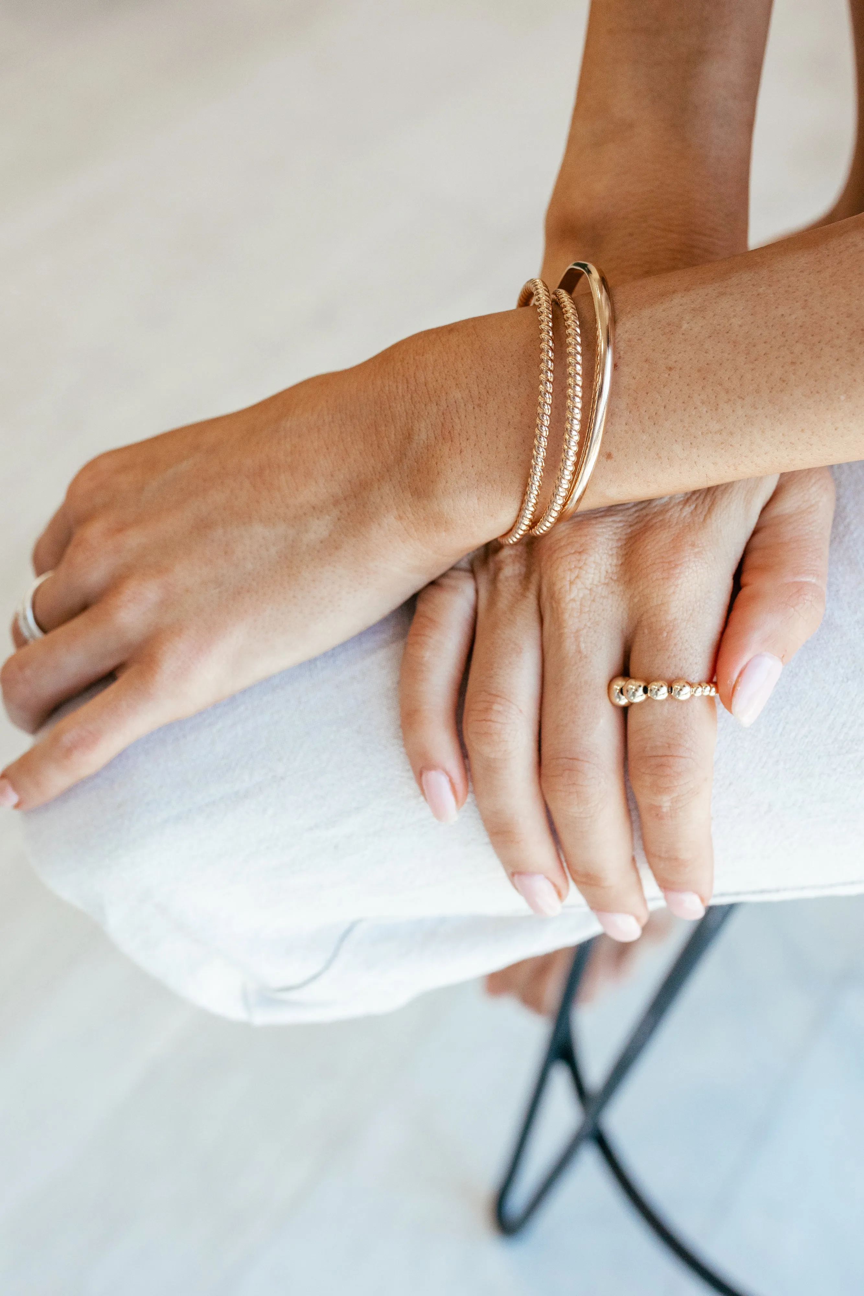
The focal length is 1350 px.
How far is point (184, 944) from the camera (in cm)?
32.4
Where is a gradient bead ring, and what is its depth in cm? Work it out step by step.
Pixel: (656, 691)
Opposite edges: (609, 691), (715, 690)
Size in the image = √((715 − 609)² + (691 − 690)²) = 106 px
Real size ≈ 2.2 cm
Distance = focal length × real size ÷ size in the image = 1350 × 2.2 ÷ 106 = 28.0 cm
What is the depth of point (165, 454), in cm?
32.3
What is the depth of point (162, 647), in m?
0.302
